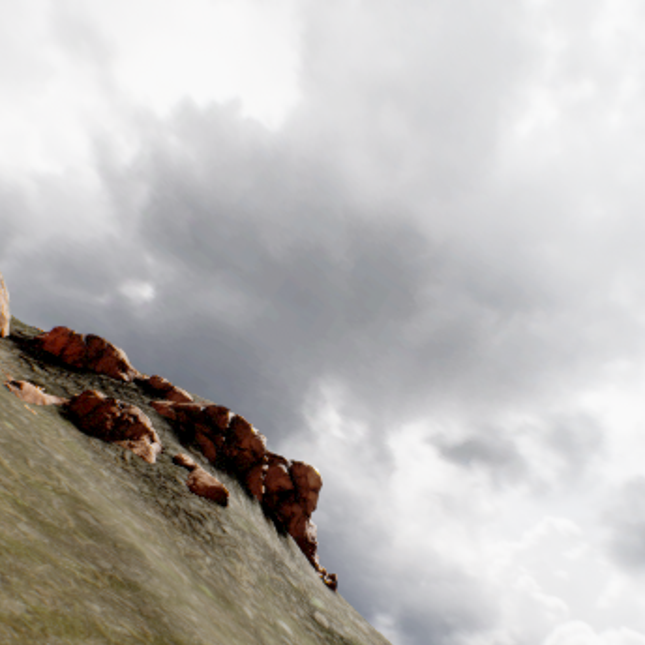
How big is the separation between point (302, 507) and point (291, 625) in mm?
26395

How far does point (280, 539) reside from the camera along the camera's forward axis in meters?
49.8

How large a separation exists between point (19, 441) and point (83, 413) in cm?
1376

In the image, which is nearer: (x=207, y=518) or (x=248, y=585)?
(x=248, y=585)

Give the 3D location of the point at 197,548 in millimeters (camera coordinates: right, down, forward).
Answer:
(-6434, 11863, 29824)

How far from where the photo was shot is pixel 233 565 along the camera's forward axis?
31.3 m

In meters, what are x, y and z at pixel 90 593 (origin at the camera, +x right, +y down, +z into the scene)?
(-6.42, 7.61, 15.92)

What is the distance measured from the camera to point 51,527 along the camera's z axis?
61.6 ft

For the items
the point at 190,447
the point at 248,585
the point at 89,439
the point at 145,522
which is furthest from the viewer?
the point at 190,447

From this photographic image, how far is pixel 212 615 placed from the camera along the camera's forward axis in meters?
21.8

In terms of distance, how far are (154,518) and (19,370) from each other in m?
17.6

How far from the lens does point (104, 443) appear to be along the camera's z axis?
119ft

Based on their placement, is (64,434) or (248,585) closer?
(248,585)

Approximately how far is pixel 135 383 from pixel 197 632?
3580 cm

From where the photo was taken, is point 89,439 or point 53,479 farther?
point 89,439

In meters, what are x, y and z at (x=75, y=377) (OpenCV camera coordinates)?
(-18.76, 4.66, 46.33)

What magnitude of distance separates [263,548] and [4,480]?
2068cm

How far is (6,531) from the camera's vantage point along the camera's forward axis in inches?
628

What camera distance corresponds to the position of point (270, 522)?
48.6 meters

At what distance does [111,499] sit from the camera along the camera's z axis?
2738cm

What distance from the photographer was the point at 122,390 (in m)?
47.9

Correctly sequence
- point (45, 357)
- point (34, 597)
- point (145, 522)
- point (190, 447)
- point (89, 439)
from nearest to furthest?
point (34, 597)
point (145, 522)
point (89, 439)
point (190, 447)
point (45, 357)

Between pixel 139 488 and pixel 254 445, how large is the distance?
1662 cm
